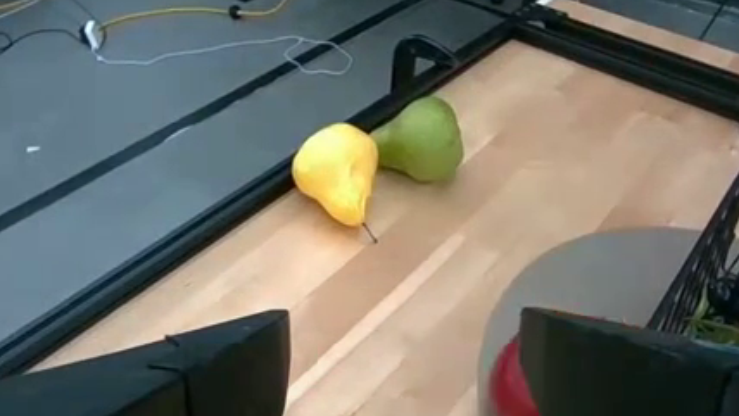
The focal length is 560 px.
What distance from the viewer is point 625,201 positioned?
24.46 inches

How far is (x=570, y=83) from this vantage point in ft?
2.725

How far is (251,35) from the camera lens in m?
2.673

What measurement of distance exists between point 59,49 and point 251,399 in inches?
111.91

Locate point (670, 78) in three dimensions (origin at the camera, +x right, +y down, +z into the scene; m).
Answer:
(0.418, -0.178, 0.801)

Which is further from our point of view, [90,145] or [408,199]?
[90,145]

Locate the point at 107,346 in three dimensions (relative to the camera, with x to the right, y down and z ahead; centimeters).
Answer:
(-20.3, 10.7, 41.9)

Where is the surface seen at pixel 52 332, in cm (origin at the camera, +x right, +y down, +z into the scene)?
(-24.6, 9.6, 41.8)

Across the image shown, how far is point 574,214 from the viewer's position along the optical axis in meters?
0.599

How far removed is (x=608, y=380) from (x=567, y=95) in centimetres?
78.6

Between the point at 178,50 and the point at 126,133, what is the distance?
0.683m

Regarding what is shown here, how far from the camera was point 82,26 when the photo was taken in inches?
101.92

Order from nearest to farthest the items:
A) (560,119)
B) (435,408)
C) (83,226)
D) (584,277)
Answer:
(435,408)
(584,277)
(560,119)
(83,226)

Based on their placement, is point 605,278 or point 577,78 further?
point 577,78

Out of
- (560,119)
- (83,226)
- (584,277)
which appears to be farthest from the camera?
(83,226)

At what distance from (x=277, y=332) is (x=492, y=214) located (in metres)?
0.517

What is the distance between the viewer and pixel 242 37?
2655 millimetres

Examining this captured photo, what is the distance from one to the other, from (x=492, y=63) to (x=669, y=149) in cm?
28.1

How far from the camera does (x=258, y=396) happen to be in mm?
84

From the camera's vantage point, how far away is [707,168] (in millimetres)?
681

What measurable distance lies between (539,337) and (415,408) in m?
0.330

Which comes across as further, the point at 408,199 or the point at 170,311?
the point at 408,199

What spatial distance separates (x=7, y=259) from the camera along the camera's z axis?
154.0cm
